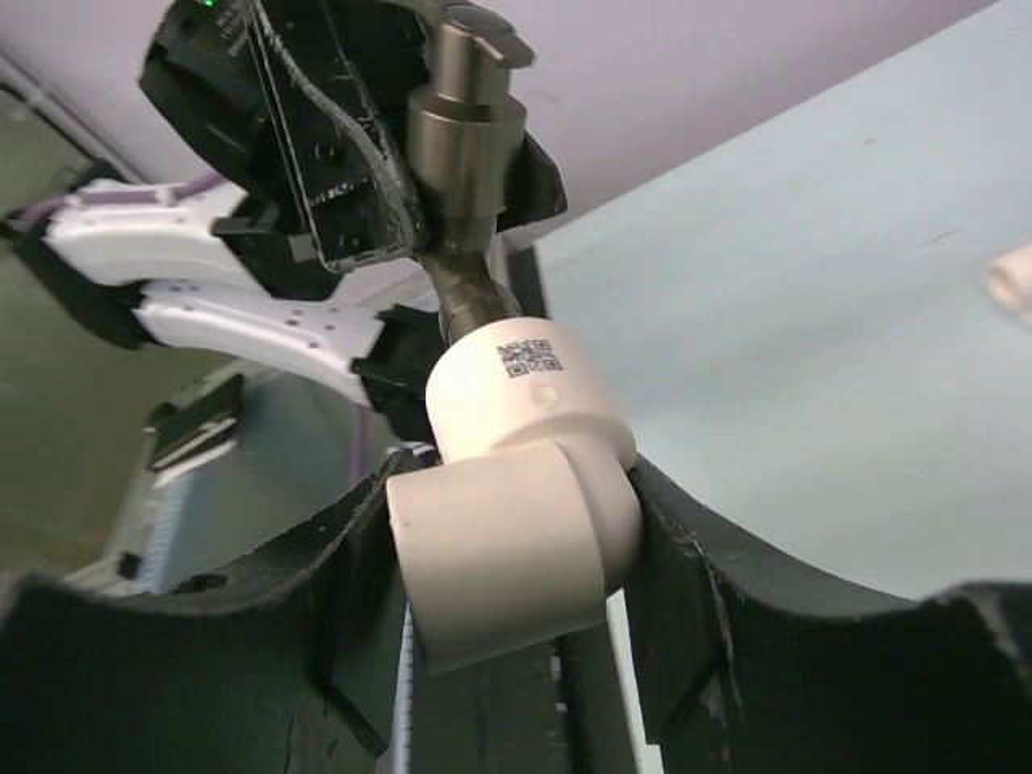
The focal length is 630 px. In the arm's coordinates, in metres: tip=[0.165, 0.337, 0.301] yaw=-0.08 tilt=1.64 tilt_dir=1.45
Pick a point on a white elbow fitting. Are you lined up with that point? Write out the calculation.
White elbow fitting: at (518, 536)
Going straight down, the gripper lands at: (518, 462)
Gap right in the image ≈ 0.014 m
Gap up in the image ≈ -0.037 m
Image right, in the arm's axes = (cos(yaw), sin(yaw)) = (cos(-0.08), sin(-0.08)) = (0.997, -0.080)
Image up, in the arm's axes = (-sin(yaw), cos(yaw)) = (0.080, 0.997)
Move = gap right × image right + gap up × image up = 0.014 × (0.997, -0.080) + (-0.037) × (0.080, 0.997) = (0.011, -0.038) m
Goal = tip + move = (0.165, 0.337) + (0.011, -0.038) = (0.176, 0.299) m
Length of the move = √(0.011² + (-0.038)²) = 0.040 m
Lined up (within 0.02 m)? 0.040 ≥ 0.02, so no
